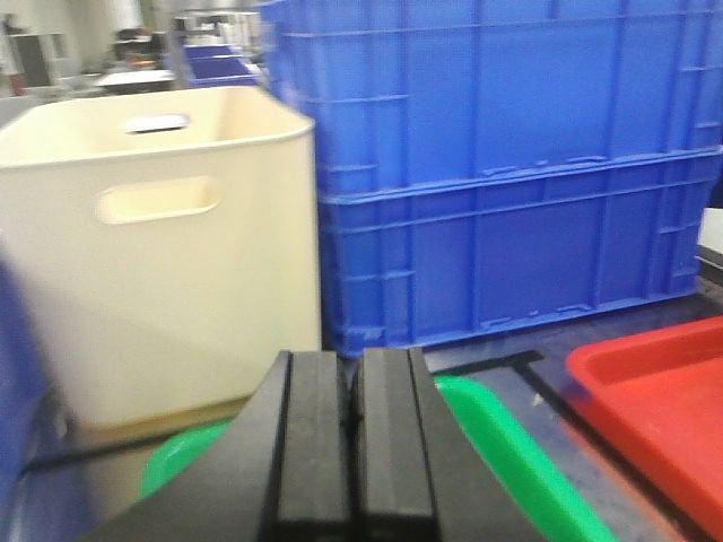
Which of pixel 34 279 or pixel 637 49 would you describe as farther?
pixel 637 49

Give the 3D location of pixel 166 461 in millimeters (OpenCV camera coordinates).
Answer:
(-126, 147, 384)

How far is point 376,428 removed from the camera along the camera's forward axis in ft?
0.280

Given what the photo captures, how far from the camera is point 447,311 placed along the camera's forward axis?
543 millimetres

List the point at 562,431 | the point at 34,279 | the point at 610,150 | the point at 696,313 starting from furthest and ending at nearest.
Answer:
the point at 696,313 → the point at 610,150 → the point at 562,431 → the point at 34,279

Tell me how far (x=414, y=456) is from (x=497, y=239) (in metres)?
0.468

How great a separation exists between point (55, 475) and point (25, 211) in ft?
0.656

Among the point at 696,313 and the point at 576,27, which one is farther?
the point at 696,313

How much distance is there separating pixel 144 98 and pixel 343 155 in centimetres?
35.4

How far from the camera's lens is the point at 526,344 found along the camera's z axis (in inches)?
21.60

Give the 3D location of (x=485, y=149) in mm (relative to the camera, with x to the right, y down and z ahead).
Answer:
(119, -86, 492)

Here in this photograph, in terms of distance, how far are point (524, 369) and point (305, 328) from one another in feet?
0.669

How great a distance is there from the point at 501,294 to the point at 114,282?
0.353m

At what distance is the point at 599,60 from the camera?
490 mm

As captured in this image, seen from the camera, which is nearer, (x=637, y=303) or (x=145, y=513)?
(x=145, y=513)

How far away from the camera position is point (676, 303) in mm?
605

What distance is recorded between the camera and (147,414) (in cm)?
46.2

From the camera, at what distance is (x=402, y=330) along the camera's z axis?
0.535 m

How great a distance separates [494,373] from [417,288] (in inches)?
4.06

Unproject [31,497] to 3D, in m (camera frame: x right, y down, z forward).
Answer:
(-0.229, 0.180, 0.401)

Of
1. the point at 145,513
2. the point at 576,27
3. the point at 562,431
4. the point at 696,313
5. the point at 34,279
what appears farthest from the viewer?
the point at 696,313

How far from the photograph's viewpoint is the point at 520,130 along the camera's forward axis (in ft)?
1.622

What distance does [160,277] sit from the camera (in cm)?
41.5
